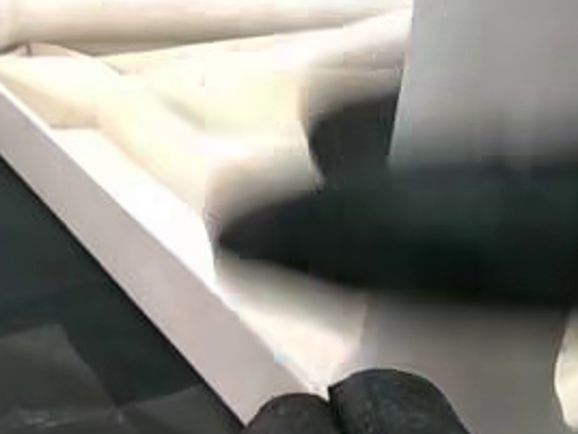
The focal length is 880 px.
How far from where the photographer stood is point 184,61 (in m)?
0.411

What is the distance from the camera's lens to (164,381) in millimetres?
281

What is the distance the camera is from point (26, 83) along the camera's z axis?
37.2 cm

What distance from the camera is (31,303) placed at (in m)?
0.308

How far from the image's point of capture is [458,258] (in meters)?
0.123

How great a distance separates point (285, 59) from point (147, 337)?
17.1 centimetres

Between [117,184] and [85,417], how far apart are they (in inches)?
3.53

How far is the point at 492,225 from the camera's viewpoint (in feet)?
0.402

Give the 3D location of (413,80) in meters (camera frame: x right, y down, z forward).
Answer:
(0.018, -0.020, 0.132)

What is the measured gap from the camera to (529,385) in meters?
0.147

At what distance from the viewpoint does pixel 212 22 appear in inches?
16.61

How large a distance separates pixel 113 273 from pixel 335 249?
204mm

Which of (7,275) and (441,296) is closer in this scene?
(441,296)

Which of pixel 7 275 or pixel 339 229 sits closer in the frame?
pixel 339 229

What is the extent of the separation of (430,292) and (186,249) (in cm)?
15.9

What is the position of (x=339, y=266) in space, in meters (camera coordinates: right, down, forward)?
(0.007, 0.007, 0.126)

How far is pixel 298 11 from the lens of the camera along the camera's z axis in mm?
439

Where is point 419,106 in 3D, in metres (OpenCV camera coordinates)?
(0.019, -0.016, 0.131)

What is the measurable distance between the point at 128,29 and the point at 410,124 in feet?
0.970

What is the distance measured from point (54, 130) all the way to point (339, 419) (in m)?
0.303
